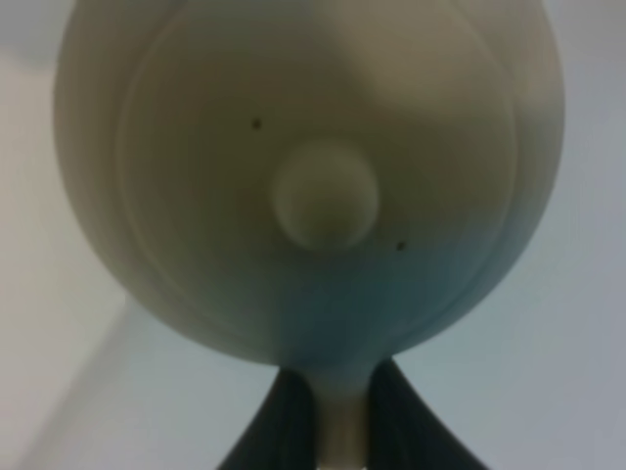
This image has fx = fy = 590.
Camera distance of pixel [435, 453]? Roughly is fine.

8 cm.

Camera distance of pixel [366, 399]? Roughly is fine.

11 cm.

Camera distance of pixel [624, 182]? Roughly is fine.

22 cm.

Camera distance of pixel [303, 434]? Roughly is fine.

9 cm.

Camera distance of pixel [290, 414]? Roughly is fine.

9 cm.

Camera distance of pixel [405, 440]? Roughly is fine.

9 cm.

